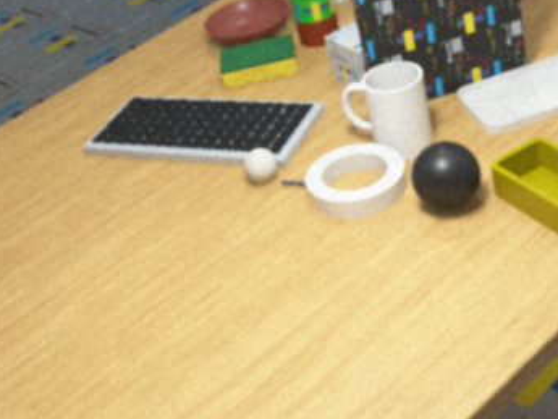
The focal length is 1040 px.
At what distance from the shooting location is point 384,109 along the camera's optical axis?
3.834 ft

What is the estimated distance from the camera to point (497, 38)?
126.8 centimetres

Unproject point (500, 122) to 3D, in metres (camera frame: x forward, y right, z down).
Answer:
(1.219, 0.259, -0.102)

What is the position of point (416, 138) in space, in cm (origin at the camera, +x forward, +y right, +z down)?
(119.1, 15.7, -8.2)

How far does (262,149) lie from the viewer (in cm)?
122.1

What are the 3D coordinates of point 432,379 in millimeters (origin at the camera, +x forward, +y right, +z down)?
(921, 134, 148)

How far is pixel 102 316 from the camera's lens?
1.096 metres

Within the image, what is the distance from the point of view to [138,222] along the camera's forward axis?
1224 millimetres

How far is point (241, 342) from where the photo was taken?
1015mm

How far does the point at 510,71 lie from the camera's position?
1.290 m

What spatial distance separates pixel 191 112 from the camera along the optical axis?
54.24 inches

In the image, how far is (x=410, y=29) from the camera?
4.072ft
